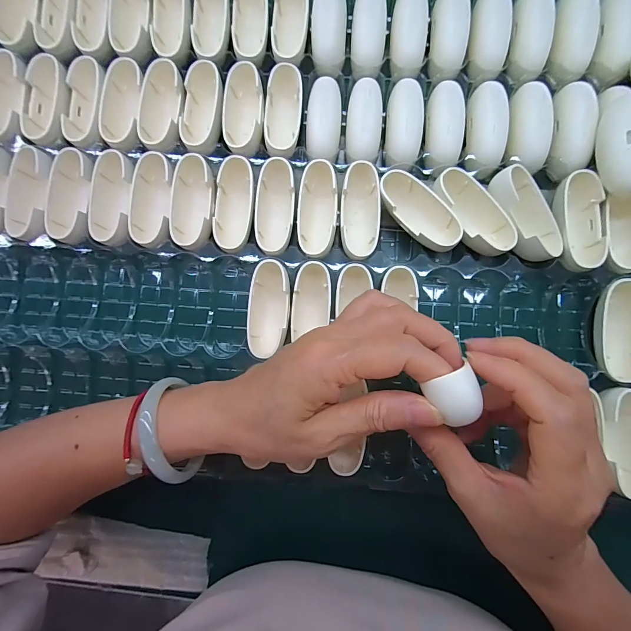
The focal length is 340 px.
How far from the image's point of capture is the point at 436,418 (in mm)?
153

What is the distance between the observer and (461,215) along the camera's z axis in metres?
0.26

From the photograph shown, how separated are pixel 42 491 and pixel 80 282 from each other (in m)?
0.16

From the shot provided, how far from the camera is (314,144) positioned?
52.9 cm

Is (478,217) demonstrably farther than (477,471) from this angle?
Yes

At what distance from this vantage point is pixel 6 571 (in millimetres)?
199

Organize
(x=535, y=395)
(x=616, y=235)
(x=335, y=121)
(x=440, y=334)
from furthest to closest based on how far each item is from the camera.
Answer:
1. (x=335, y=121)
2. (x=616, y=235)
3. (x=440, y=334)
4. (x=535, y=395)

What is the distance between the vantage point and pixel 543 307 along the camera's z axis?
26.0 cm

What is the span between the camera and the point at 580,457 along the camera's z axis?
0.457 ft

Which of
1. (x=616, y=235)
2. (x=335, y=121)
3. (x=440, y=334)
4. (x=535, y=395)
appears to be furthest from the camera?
(x=335, y=121)

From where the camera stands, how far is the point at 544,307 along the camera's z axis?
0.26 metres

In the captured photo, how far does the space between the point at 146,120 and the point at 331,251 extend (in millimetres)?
179

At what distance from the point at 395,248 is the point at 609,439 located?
0.20 m

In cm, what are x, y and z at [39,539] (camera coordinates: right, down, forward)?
(-17.7, 14.4, 22.0)

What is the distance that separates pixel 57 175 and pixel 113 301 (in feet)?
0.33

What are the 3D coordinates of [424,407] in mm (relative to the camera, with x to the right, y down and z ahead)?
(49, 41, 155)

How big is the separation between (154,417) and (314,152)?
469 mm

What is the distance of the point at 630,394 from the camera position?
0.23m

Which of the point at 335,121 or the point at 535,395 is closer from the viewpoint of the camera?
the point at 535,395

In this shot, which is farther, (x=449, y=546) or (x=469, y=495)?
(x=449, y=546)

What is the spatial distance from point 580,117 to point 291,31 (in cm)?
22.3

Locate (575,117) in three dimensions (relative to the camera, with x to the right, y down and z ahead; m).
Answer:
(0.186, -0.142, 0.245)

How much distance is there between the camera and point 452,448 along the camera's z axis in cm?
17.6
